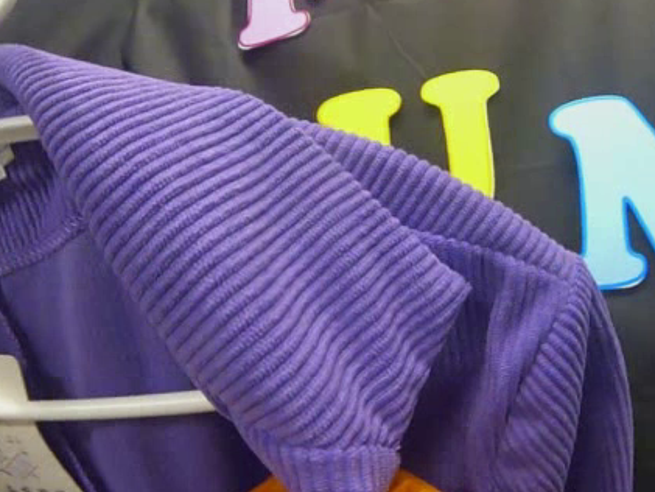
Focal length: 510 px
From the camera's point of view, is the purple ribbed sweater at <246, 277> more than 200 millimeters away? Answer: No.
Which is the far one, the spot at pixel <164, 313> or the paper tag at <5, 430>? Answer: paper tag at <5, 430>
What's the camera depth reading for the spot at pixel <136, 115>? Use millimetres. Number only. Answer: 96
